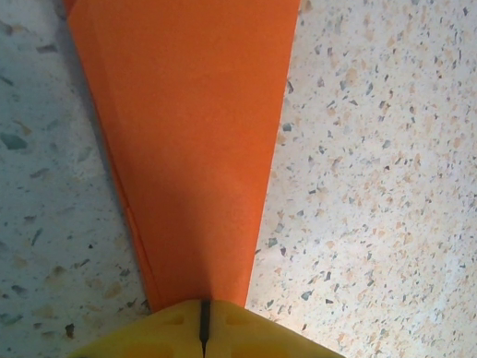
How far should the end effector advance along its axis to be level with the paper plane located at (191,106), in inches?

Roughly 0.3 in.

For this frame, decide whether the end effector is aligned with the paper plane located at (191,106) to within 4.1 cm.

no

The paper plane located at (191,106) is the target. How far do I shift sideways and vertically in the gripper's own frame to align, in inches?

Left 0.1 in; up 2.1 in.

